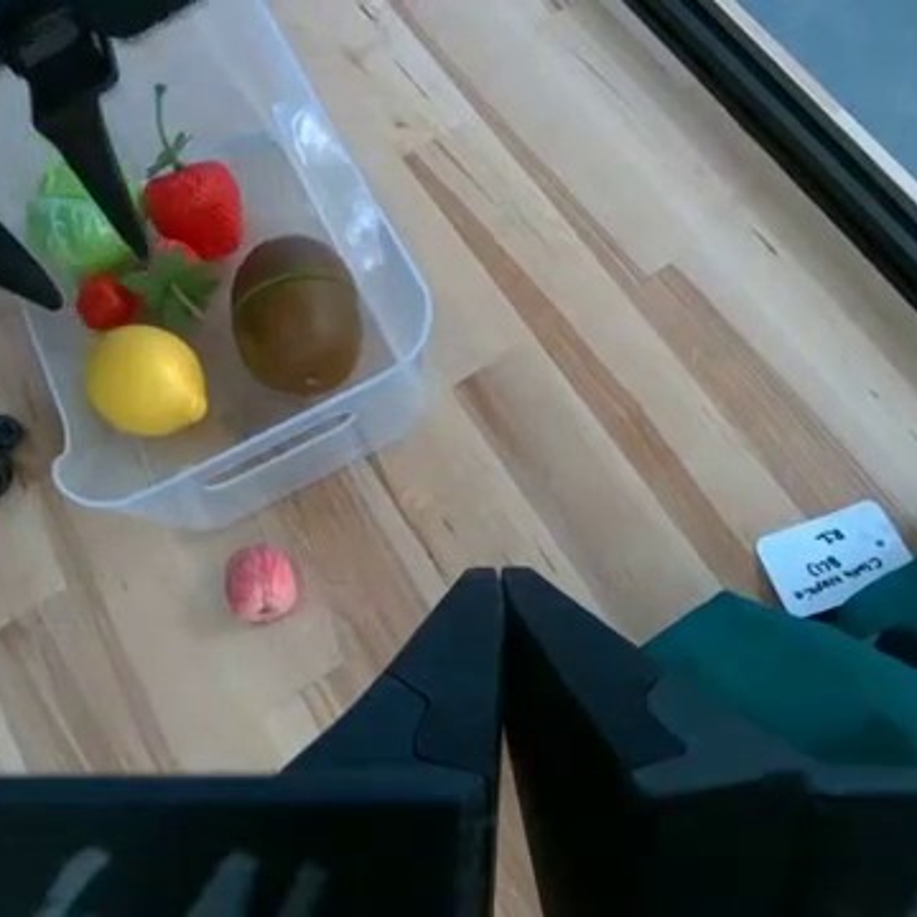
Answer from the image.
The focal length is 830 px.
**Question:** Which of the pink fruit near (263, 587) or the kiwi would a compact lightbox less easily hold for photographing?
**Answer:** the kiwi

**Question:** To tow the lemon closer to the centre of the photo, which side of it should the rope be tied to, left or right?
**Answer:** right

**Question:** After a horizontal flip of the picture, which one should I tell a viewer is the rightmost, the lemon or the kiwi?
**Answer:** the lemon

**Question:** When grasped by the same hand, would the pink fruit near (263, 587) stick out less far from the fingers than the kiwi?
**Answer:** yes

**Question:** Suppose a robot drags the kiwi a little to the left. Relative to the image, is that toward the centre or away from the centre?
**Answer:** away from the centre

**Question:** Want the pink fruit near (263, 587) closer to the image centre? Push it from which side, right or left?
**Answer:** left

